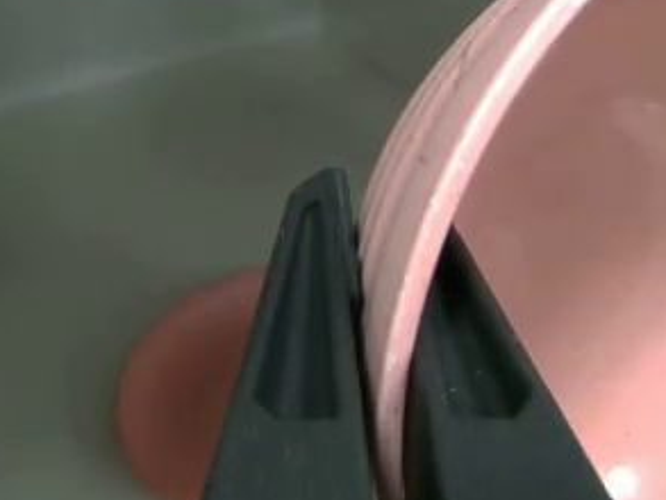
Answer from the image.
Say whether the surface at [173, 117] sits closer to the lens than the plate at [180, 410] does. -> No
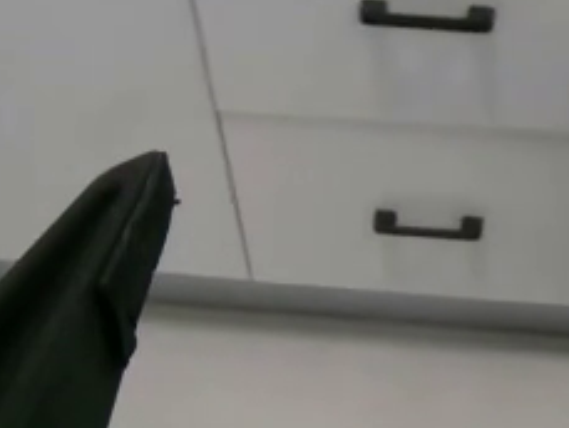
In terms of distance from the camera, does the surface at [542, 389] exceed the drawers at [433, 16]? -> Yes
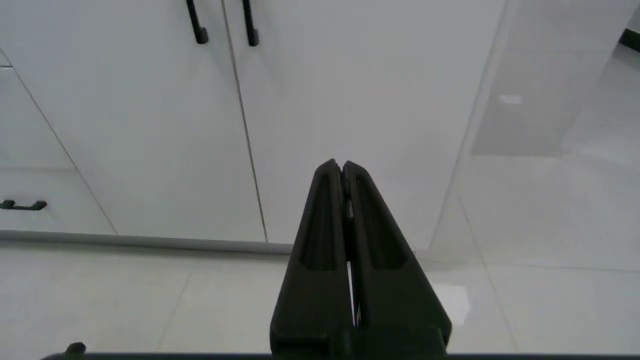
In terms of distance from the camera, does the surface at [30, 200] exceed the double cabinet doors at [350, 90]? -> Yes
